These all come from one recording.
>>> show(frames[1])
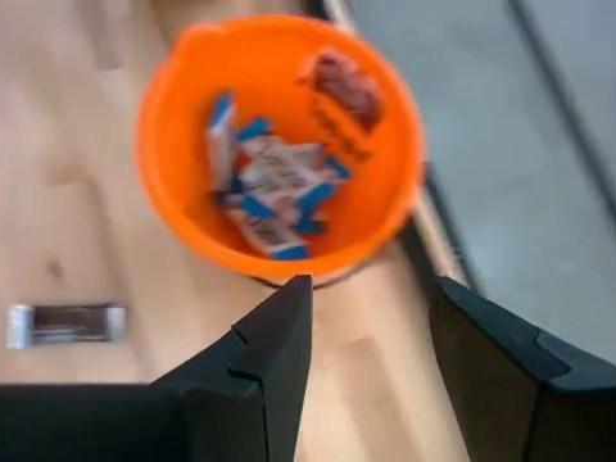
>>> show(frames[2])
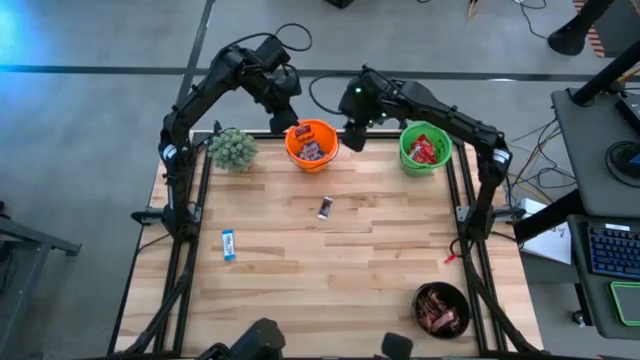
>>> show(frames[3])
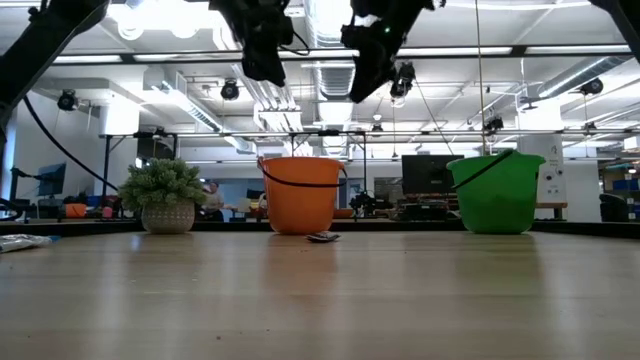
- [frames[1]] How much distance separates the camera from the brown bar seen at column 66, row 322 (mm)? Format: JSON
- {"estimate_mm": 333}
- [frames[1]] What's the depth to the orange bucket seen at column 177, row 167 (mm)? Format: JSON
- {"estimate_mm": 277}
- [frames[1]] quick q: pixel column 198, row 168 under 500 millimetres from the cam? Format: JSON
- {"estimate": true}
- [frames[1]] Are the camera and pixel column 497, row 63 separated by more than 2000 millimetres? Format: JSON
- {"estimate": false}
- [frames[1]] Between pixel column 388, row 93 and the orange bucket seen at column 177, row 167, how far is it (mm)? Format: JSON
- {"estimate_mm": 146}
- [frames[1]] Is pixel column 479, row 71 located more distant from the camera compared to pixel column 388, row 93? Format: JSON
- {"estimate": true}
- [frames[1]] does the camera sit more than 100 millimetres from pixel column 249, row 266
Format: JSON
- {"estimate": true}
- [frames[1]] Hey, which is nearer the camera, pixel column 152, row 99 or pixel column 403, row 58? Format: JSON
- {"estimate": "pixel column 152, row 99"}
